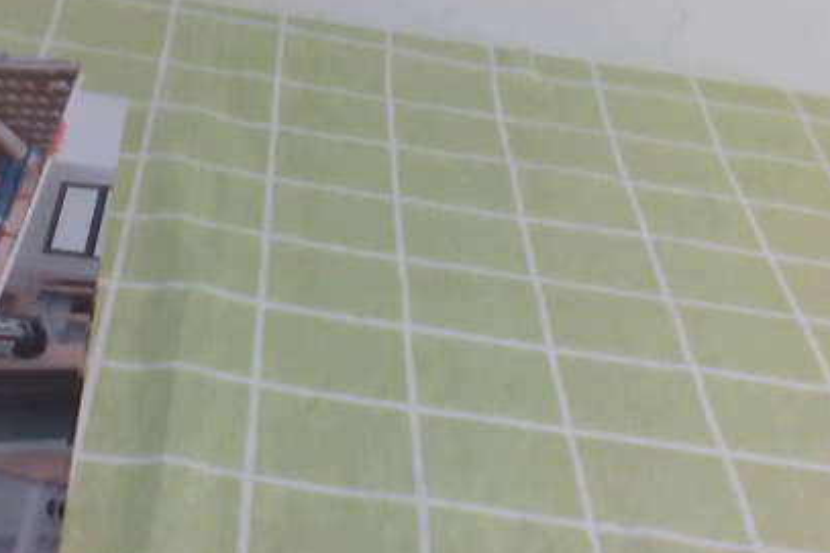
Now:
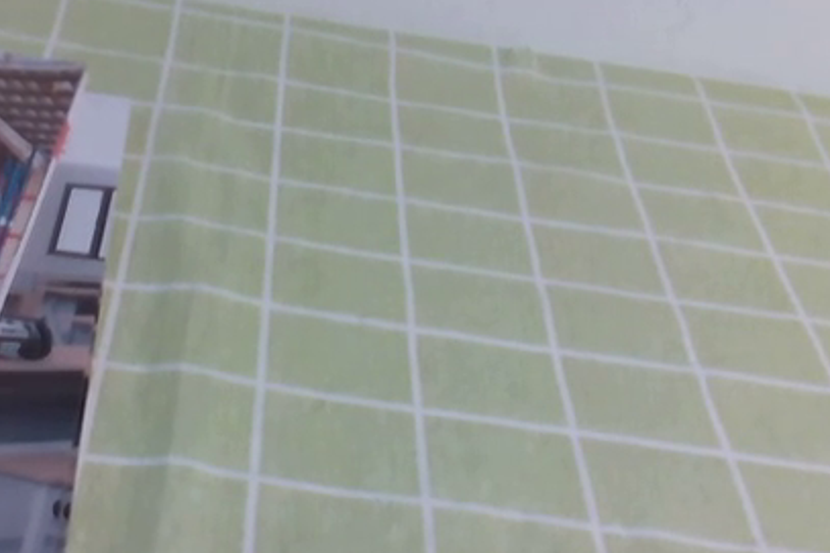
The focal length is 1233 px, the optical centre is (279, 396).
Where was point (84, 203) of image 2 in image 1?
[80, 201]
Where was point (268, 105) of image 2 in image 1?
[264, 103]
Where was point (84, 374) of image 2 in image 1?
[79, 372]
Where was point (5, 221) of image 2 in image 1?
[0, 220]
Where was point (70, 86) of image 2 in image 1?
[66, 85]
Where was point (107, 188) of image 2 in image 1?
[102, 187]
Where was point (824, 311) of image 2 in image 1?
[820, 310]
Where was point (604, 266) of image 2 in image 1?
[600, 265]
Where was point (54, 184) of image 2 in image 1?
[49, 183]
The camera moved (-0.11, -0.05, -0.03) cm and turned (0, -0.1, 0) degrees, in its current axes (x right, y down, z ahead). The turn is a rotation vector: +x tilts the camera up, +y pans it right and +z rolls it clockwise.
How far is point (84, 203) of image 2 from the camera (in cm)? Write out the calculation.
Match in image 1: (80, 201)
Lens distortion: small
Without the rotation = (80, 201) rotated by (0, 0.1, 0) degrees = (82, 201)
Parallax in x = 82 - 84 = -2 px, too small to triangulate
Depth by eye ≈ 42.5 cm
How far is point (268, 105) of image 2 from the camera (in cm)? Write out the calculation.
Match in image 1: (264, 103)
Lens distortion: small
Without the rotation = (264, 103) rotated by (0, 0.1, 0) degrees = (266, 103)
Parallax in x = 266 - 268 = -2 px, too small to triangulate
Depth by eye ≈ 54.0 cm
